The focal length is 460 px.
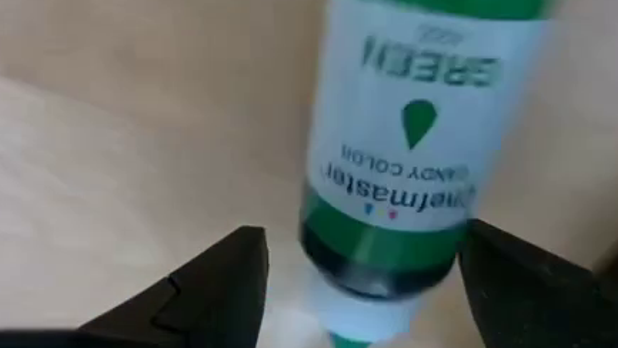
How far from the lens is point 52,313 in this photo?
143 millimetres

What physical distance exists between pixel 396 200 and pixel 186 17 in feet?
0.182

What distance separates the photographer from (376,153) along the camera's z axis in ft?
0.258

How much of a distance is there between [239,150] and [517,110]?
6.5cm

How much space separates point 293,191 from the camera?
11.7cm

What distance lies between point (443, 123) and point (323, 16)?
3.5cm

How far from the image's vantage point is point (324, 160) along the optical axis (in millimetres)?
87

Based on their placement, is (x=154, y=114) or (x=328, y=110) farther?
(x=154, y=114)

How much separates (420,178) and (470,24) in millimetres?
27

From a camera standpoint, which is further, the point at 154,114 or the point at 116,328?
the point at 154,114

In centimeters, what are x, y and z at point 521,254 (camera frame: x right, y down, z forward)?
(3.9, 1.5, 8.3)

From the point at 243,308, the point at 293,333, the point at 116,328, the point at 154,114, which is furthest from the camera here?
the point at 293,333

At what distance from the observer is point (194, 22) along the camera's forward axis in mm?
94

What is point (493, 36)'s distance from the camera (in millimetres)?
67

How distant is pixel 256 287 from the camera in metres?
0.091

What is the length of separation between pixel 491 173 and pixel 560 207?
0.023 m

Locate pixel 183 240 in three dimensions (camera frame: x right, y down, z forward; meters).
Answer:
(-0.034, 0.018, 0.126)

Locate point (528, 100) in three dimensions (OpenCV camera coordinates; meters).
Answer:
(0.050, -0.017, 0.102)

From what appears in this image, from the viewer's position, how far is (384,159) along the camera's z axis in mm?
78

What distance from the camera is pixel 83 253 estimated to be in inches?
5.10

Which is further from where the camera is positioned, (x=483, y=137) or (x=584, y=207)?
(x=584, y=207)

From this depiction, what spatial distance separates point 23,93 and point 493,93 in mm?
98

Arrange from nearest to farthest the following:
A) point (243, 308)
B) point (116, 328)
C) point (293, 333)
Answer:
point (116, 328)
point (243, 308)
point (293, 333)
